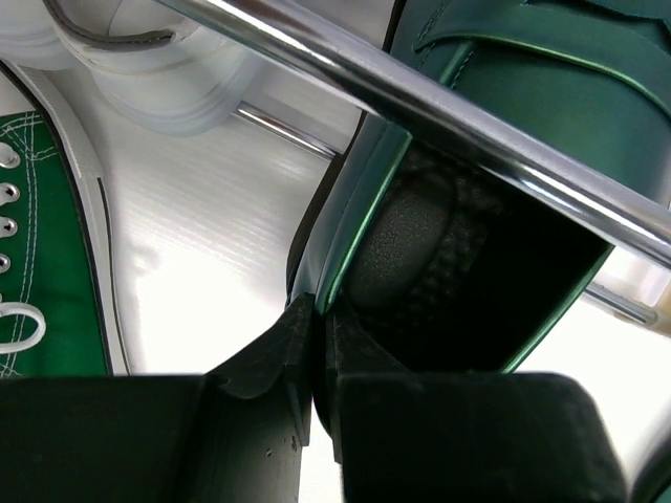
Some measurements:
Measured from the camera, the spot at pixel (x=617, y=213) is 71 mm away.
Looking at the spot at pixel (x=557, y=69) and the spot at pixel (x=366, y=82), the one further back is the spot at pixel (x=557, y=69).
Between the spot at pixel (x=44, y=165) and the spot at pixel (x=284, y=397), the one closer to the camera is the spot at pixel (x=284, y=397).
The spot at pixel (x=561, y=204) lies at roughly 72 mm from the camera.
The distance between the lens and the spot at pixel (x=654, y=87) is 91 mm.
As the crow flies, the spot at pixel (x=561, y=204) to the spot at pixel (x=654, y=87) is 47 mm.
